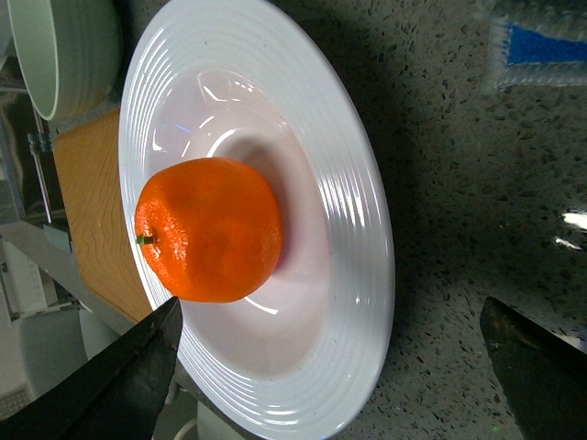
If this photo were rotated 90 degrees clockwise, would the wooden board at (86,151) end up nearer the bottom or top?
top
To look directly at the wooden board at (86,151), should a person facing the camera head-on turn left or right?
right
